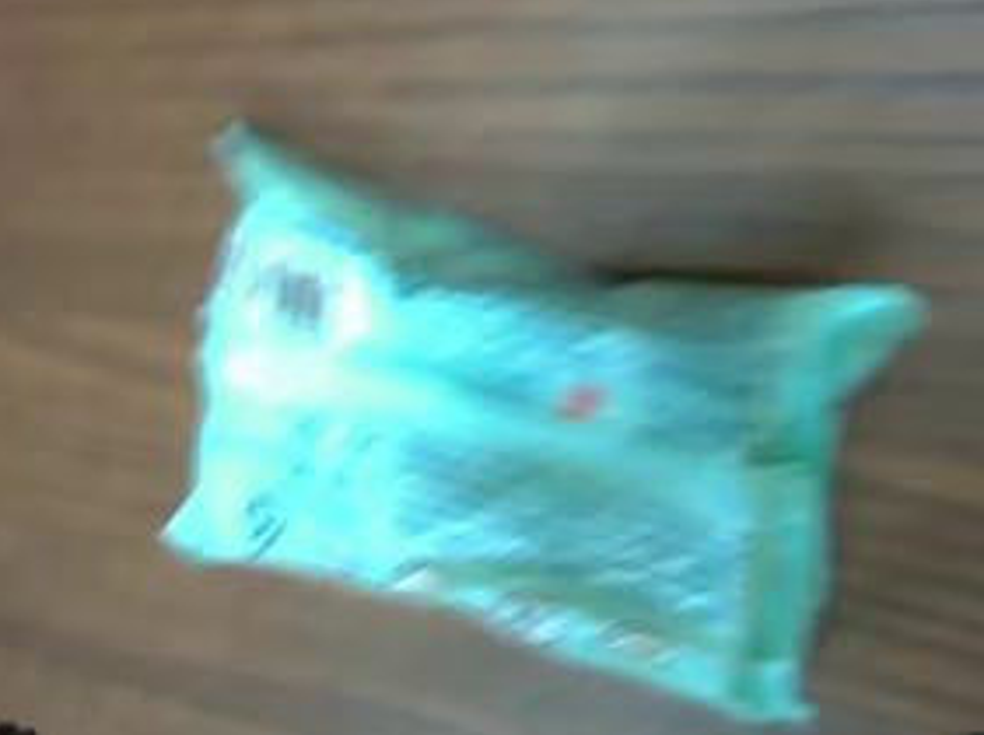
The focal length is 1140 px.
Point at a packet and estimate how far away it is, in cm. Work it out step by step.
Pixel: (520, 446)
Edges: (200, 350), (823, 503)
Apparent size = √((823 - 200)² + (503 - 350)²) = 642 px
Physical size ≈ 11.2 cm
Depth = focal length · physical size / apparent size = 1140 · 11.2 / 642 = 19.9 cm
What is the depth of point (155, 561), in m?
0.245
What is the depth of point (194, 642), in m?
0.247
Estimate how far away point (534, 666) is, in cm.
22.7
